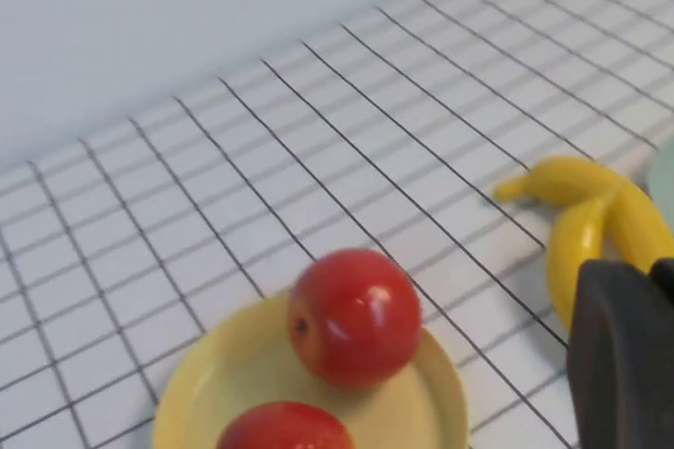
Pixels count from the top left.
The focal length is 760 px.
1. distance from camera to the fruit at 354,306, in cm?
About 44.3 cm
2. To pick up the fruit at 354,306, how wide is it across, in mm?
About 80 mm
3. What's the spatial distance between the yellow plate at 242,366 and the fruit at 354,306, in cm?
About 10.6 cm
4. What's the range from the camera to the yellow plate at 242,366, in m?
About 0.502 m
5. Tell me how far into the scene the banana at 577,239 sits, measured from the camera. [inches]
About 19.9 in
